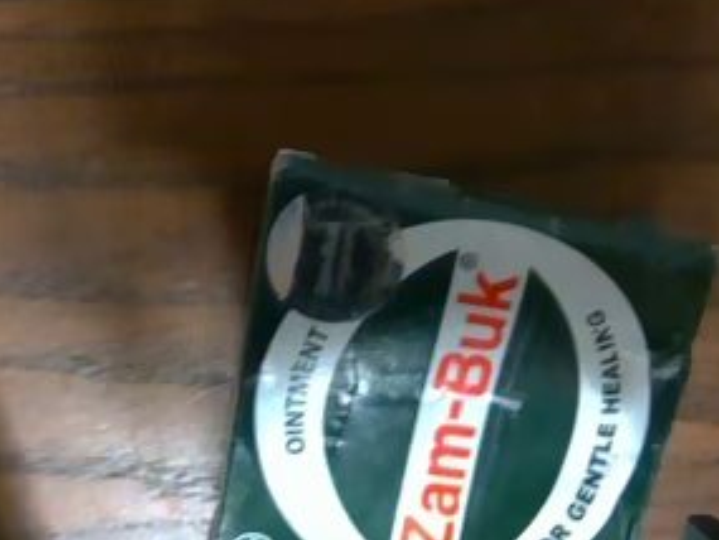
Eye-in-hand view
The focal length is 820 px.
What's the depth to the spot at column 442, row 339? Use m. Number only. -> 0.111
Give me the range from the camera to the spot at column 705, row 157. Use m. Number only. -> 0.135
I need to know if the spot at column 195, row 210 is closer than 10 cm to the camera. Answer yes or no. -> No.
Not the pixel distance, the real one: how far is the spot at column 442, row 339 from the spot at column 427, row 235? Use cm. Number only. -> 1.4
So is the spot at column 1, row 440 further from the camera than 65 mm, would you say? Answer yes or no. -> Yes.
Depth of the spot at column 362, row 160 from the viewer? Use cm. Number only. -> 13.1
